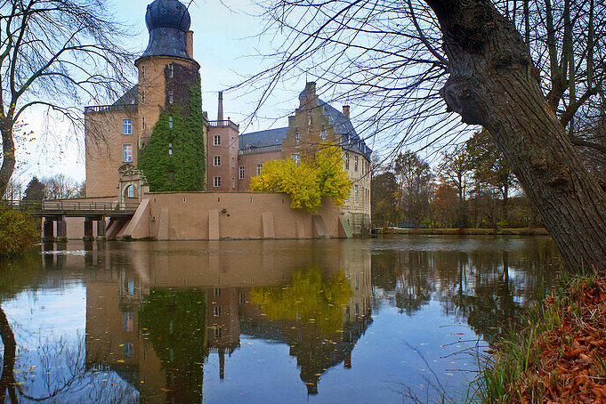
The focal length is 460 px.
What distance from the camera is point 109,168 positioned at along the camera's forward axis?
45.3m

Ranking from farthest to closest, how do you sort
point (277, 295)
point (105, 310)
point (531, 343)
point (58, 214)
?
point (58, 214)
point (277, 295)
point (105, 310)
point (531, 343)

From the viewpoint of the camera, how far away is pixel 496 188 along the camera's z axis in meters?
45.4

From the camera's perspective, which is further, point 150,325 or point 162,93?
point 162,93

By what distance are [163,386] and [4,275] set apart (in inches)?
398

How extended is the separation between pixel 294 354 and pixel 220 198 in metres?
34.0

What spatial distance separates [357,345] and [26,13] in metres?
16.7

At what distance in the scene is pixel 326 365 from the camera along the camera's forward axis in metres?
4.23

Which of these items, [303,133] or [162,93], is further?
[162,93]

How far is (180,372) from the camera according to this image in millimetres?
4022

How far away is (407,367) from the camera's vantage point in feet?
13.8

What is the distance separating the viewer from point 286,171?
39641mm

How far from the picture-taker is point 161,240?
35616 millimetres

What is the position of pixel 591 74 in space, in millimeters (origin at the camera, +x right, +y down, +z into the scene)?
(4862, -2135, 8050)

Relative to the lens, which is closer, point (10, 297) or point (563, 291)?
point (563, 291)

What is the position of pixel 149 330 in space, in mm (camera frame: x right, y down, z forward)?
(-1929, 1612, 5533)

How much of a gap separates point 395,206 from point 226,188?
996 inches

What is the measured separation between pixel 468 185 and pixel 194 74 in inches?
1158

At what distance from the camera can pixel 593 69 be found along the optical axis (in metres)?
8.00

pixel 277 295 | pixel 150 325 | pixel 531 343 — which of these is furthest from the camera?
pixel 277 295

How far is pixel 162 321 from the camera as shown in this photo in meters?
6.03

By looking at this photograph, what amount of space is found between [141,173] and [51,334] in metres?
36.4

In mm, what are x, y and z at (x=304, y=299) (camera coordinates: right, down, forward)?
(17, 1730, 7938)
